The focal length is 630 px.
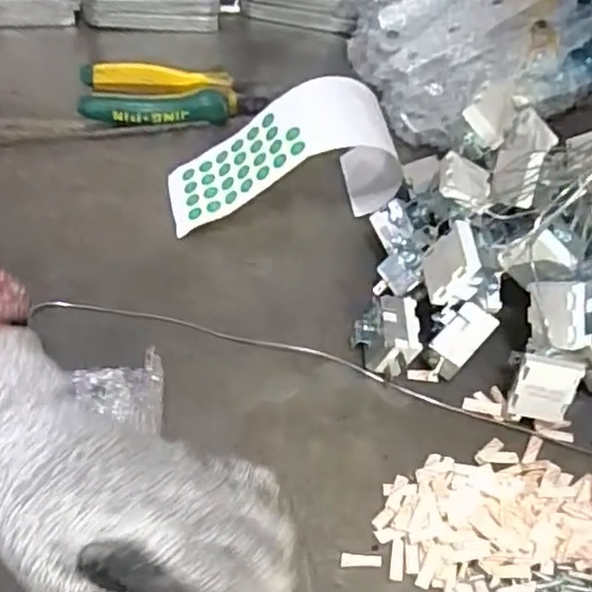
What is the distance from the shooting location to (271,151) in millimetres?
418

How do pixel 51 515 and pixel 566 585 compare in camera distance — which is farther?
pixel 566 585

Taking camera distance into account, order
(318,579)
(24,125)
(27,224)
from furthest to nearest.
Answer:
(24,125), (27,224), (318,579)

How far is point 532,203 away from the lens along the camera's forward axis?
1.267 ft

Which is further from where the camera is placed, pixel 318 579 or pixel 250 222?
pixel 250 222

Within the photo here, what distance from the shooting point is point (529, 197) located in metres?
0.38

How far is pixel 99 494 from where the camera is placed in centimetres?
20.5

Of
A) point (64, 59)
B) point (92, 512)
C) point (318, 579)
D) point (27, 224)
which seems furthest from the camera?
point (64, 59)

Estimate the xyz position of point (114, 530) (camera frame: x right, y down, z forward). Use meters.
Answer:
(-0.060, 0.078, 0.194)

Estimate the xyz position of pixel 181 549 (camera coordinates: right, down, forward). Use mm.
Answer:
(-38, 84, 193)

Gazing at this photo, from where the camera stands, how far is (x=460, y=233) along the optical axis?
35.0cm

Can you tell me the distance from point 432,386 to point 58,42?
42.3 centimetres

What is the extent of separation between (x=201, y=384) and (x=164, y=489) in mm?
148

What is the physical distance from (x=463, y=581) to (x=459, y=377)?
0.12m

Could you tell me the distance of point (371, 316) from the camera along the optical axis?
1.203 feet

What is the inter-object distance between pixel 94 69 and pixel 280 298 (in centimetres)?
23.3

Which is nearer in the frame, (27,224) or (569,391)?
(569,391)

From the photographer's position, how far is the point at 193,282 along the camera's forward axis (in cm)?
40.3

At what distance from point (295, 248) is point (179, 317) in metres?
0.09

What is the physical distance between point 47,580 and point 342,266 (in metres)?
0.28

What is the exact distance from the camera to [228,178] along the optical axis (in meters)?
0.43

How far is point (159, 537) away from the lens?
0.636ft

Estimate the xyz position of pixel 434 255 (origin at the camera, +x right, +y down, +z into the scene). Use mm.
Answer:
(78, -19, 372)
